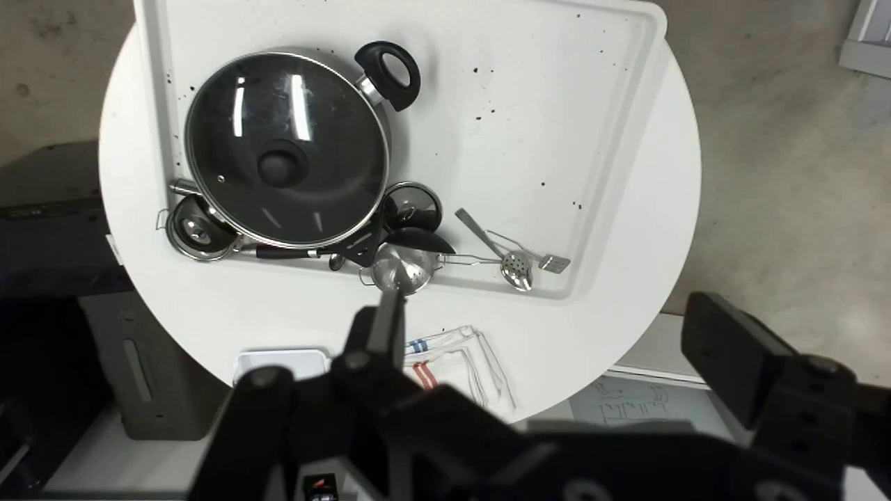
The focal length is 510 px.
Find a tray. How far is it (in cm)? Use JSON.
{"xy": [518, 133], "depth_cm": 71.5}
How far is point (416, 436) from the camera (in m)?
0.09
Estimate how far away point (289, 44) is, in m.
0.66
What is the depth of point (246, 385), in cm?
10.4
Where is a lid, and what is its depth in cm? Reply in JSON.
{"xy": [320, 150], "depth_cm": 66.2}
